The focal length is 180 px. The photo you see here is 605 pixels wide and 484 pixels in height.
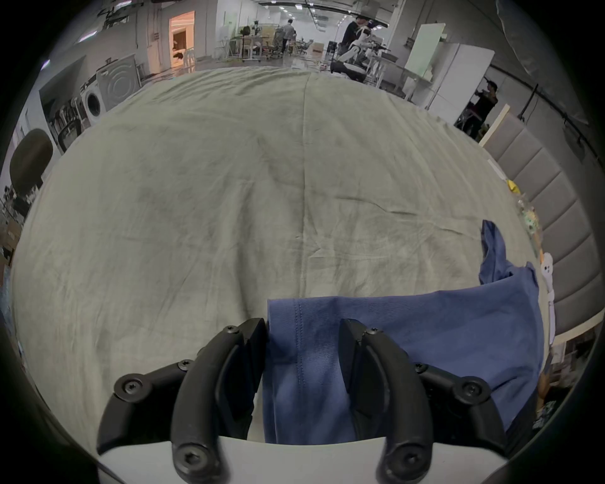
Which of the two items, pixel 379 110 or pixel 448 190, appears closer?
pixel 448 190

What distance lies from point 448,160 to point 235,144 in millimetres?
381

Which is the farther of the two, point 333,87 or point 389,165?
point 333,87

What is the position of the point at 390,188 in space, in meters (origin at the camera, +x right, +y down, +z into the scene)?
(0.090, -0.055, 0.165)

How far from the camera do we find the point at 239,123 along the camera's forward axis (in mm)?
183

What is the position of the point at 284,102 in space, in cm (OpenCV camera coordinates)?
(-3.0, -23.0, 23.5)

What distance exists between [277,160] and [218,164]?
56 millimetres

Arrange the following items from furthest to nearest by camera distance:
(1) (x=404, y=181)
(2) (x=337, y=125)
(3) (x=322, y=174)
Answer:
1. (2) (x=337, y=125)
2. (1) (x=404, y=181)
3. (3) (x=322, y=174)

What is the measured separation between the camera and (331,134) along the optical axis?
0.645 feet

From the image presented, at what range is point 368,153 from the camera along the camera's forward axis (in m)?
0.190

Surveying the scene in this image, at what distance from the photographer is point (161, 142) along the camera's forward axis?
15.4 cm

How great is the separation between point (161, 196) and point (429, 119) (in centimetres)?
74.6

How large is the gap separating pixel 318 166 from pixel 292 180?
0.034 metres

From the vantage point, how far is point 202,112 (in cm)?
19.6

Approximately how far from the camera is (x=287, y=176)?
0.483ft

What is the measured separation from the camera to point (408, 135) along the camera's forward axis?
260 mm

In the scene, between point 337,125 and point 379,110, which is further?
point 379,110

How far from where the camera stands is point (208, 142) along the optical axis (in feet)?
0.519

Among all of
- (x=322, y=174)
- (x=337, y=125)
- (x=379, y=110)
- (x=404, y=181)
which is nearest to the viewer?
(x=322, y=174)

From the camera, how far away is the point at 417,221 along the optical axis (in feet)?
0.495

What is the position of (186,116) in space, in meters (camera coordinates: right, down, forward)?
(-0.177, -0.193, 0.189)

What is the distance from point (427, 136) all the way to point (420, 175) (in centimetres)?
22.4

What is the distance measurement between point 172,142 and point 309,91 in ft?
0.957
